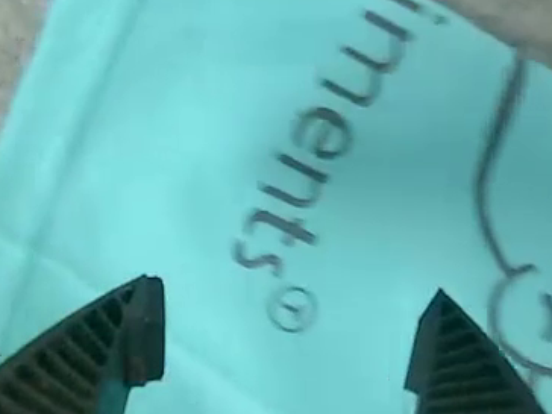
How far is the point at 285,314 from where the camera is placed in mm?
176

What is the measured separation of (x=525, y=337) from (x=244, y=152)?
8.4cm

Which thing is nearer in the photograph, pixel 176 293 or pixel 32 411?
pixel 32 411

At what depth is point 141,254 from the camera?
0.560ft

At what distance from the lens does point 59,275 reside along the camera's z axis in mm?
171

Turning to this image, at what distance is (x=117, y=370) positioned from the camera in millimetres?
111

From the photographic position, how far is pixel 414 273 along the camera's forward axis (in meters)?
0.174

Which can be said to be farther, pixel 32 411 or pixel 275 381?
pixel 275 381

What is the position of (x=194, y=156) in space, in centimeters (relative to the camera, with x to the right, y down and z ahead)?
(-2.0, -1.2, 16.4)

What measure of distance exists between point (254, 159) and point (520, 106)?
2.45 inches

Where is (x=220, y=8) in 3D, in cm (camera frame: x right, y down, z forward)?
(-1.3, -4.6, 15.7)

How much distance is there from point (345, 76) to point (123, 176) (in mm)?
58

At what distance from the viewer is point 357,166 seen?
165mm

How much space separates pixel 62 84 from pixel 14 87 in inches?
0.50

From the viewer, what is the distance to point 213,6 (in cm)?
15.7

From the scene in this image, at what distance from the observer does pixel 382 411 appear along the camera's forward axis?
0.601 feet

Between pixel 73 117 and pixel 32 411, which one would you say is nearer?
pixel 32 411

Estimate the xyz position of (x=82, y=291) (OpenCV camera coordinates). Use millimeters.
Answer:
(-49, 22, 172)

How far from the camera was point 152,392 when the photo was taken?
182 mm

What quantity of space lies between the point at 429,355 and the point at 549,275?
0.246 ft

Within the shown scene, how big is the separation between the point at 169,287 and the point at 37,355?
0.071 meters
